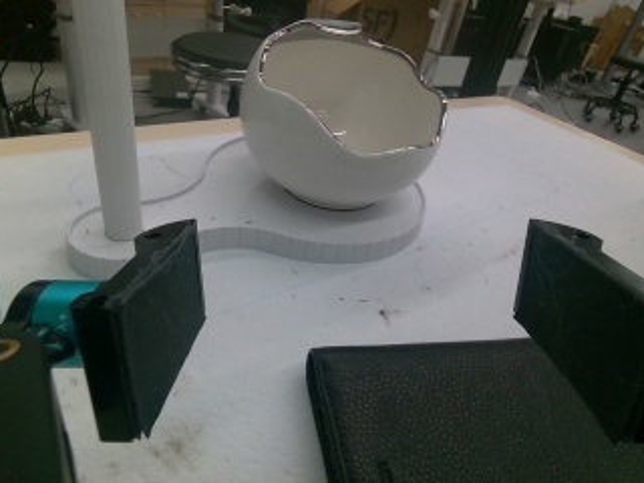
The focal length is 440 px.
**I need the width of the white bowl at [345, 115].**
Something like 0.122 m.

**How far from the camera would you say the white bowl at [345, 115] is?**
The depth is 0.346 m.

